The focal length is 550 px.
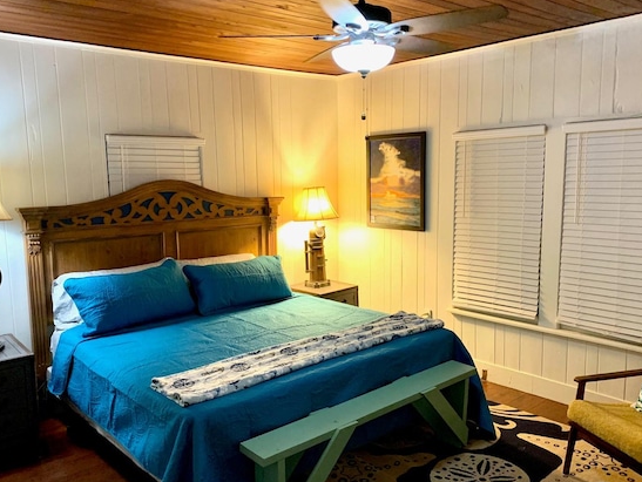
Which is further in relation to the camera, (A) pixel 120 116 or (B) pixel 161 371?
(A) pixel 120 116

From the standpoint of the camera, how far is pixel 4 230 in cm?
340

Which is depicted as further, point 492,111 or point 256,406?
point 492,111

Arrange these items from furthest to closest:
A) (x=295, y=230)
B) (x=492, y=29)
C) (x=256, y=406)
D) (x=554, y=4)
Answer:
(x=295, y=230) > (x=492, y=29) > (x=554, y=4) > (x=256, y=406)

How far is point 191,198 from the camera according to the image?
4.13 m

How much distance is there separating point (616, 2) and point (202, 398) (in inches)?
115

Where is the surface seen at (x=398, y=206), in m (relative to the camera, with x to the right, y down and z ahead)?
(0.66, -0.29, 4.61)

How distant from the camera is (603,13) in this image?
3.13m

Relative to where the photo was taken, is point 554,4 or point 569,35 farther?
point 569,35

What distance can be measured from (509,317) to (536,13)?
6.75ft

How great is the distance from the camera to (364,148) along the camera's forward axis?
4.89 m

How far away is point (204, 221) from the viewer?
13.8 ft

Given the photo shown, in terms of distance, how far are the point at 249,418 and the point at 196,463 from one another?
11.0 inches

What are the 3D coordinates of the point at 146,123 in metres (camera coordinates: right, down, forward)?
(-1.25, -0.84, 3.95)

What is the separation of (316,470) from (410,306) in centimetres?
250

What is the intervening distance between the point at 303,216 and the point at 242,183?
0.58 meters

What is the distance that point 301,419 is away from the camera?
2.48 m

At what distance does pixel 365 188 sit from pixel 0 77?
2868mm

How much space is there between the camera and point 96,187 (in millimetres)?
3748

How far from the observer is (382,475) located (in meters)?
2.82

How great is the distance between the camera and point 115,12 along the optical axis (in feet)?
9.55

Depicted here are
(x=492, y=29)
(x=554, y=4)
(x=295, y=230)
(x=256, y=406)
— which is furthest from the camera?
(x=295, y=230)

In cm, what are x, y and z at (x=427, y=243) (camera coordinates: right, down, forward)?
(88, 2, 447)
